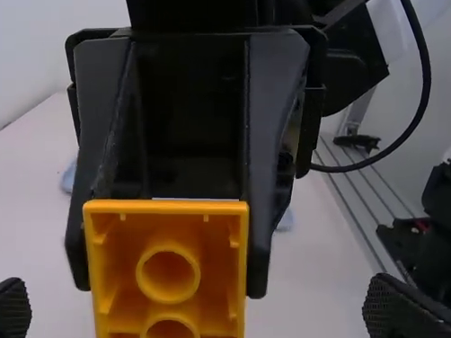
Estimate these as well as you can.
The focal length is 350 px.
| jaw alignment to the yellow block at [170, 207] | 0.5 cm left and 3.8 cm up |
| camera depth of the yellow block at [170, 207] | 6.4 cm |
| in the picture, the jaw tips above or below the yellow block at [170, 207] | below |
